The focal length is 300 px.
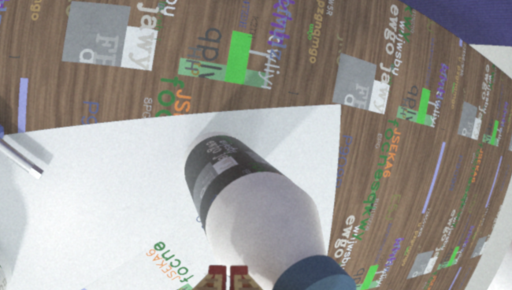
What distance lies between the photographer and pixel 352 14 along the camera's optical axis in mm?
262

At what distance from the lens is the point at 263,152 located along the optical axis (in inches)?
10.37

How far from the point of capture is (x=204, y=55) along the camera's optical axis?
22.6cm

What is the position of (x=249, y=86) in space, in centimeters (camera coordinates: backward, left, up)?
(-24.5, 0.5, 4.8)

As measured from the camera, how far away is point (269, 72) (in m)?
0.25

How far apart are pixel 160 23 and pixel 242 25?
0.217ft

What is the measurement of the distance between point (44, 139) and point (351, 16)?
294 mm

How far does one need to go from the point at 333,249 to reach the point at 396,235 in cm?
10.8

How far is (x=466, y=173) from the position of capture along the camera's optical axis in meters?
0.40

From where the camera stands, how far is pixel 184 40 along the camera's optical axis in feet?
0.71

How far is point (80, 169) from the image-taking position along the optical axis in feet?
0.69

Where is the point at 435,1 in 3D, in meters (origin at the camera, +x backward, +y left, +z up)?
(-0.456, -0.345, 0.266)

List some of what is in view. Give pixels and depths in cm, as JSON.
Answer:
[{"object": "bottle", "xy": [266, 229], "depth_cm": 11.8}]

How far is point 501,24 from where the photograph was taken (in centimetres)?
42.1
